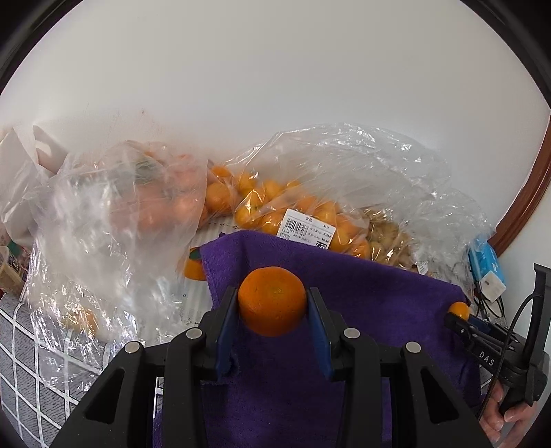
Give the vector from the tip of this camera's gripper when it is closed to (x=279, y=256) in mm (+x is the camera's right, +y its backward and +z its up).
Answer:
(7, -58, 19)

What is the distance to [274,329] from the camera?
101 millimetres

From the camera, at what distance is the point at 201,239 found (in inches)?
8.44

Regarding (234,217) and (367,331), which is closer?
(367,331)

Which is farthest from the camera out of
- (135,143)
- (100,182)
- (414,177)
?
(414,177)

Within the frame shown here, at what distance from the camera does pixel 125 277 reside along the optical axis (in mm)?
135

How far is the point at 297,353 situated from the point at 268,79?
292 mm

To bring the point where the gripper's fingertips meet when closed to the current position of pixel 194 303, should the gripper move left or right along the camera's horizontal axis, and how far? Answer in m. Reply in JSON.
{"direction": "left", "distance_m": 0.067}

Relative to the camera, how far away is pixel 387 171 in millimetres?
246

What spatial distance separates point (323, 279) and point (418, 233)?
0.170 meters

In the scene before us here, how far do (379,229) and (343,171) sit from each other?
9.0 cm

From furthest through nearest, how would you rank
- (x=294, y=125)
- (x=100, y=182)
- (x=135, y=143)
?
(x=294, y=125)
(x=135, y=143)
(x=100, y=182)

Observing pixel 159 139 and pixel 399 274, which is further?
pixel 159 139

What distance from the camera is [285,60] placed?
0.185m

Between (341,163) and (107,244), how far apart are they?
257 mm

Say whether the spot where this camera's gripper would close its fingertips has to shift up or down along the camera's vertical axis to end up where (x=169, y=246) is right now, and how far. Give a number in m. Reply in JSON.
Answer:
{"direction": "up", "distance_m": 0.028}

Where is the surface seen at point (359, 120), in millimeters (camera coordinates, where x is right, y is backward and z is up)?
(118, -234, 160)

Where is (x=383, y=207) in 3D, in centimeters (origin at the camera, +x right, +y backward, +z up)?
(15.3, -26.1, 4.3)

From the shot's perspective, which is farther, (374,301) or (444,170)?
(444,170)

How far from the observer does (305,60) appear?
0.183 metres

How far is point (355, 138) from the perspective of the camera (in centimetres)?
19.2

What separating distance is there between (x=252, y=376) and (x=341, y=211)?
7.91 inches

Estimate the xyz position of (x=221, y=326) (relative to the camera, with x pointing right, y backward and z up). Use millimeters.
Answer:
(-20, -78, -35)

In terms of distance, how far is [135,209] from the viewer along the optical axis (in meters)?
0.148

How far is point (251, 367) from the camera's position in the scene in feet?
0.450

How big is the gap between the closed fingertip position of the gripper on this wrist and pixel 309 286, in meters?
0.073

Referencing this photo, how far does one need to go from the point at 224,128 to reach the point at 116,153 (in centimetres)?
14.7
